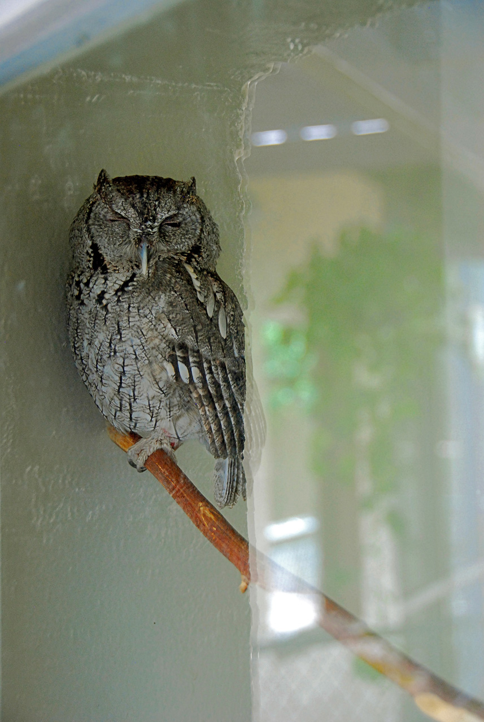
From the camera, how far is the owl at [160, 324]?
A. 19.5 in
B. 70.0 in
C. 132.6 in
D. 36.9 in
A. 19.5 in

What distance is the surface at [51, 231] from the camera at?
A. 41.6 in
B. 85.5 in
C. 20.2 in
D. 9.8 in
C. 20.2 in

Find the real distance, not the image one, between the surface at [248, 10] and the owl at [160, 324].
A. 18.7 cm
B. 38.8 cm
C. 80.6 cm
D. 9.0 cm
A. 18.7 cm

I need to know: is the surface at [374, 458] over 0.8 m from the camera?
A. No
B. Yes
A. No

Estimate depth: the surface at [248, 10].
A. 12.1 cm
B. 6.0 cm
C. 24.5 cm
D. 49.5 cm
D. 49.5 cm

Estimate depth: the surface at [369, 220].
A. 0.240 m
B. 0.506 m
B. 0.506 m

